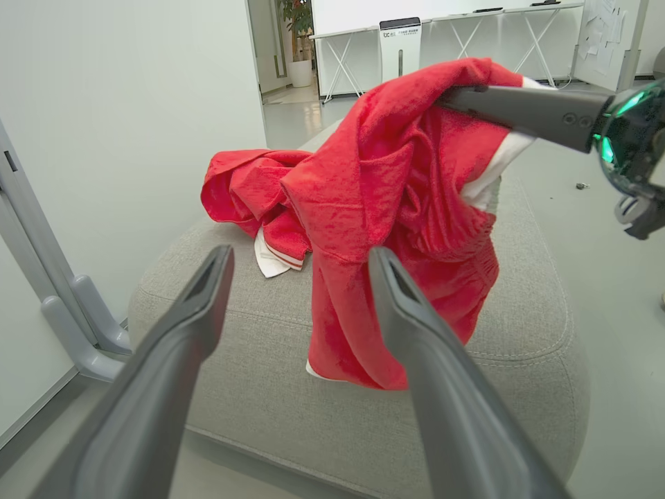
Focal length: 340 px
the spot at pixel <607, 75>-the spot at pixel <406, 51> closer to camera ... spot at pixel <607, 75>
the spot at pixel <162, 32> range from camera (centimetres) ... 76.7
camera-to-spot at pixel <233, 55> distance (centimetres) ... 107.2
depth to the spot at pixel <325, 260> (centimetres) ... 17.7
